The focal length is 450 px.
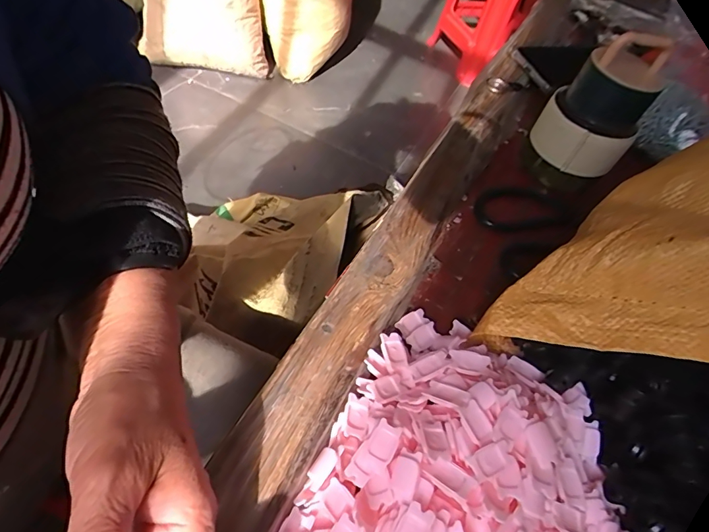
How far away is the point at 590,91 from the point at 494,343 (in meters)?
0.22

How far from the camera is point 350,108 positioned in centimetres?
163.9

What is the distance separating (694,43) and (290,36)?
1397mm

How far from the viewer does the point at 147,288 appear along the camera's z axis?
0.703 feet

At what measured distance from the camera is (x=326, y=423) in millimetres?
237

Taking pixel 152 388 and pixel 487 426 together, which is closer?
pixel 152 388

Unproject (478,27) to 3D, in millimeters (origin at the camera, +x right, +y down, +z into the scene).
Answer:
(561, -1078, 2014)

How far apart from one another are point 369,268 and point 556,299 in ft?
0.39

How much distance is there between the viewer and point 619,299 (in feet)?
0.84

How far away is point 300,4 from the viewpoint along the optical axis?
155.0 cm

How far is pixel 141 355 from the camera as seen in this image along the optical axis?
193 mm

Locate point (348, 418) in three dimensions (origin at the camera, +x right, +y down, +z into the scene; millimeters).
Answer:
(-3, 82, 241)

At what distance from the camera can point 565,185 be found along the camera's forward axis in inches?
15.64

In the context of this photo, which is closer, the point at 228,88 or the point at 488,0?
the point at 228,88

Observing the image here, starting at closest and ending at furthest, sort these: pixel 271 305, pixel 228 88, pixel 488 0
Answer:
pixel 271 305 → pixel 228 88 → pixel 488 0

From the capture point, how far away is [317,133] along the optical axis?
1518mm

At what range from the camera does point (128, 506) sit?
0.510ft

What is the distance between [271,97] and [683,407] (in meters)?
1.66

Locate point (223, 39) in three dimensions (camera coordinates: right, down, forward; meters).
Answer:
(-0.447, -0.775, 1.523)

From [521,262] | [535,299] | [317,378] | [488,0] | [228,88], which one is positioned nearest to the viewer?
[317,378]

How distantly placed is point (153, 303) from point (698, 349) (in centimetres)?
27.5

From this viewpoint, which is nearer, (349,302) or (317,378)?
(317,378)

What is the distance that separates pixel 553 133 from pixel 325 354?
281mm
